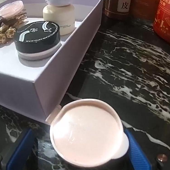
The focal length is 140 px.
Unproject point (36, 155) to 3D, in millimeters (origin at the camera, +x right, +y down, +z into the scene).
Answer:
(-44, 62, 109)

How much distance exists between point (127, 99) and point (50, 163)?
0.344 ft

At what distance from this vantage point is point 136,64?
19.4cm

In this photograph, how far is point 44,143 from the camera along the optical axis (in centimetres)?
11.7

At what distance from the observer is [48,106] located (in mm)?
120

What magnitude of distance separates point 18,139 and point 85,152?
51mm

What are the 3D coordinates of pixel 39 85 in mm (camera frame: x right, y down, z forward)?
(-32, 0, 94)

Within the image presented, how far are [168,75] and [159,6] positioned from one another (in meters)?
0.157

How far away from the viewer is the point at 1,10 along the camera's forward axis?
0.214 metres

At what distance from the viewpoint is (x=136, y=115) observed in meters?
0.140

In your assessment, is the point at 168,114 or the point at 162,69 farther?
the point at 162,69

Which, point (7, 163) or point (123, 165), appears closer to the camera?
point (7, 163)

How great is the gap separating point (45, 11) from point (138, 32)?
18.4 cm

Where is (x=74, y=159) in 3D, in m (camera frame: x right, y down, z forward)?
(-0.007, 0.054, 0.090)

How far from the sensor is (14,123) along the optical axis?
12.7 cm

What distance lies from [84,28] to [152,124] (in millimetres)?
134

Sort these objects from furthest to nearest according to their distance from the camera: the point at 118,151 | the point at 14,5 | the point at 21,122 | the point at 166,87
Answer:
the point at 14,5 > the point at 166,87 > the point at 21,122 > the point at 118,151

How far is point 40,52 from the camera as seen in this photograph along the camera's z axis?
172 mm

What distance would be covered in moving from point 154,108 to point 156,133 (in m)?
0.031

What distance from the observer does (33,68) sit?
174 mm

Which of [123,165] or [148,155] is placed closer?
[148,155]

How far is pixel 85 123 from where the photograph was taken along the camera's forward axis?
4.43 inches

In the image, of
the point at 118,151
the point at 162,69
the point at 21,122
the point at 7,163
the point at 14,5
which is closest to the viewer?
the point at 7,163
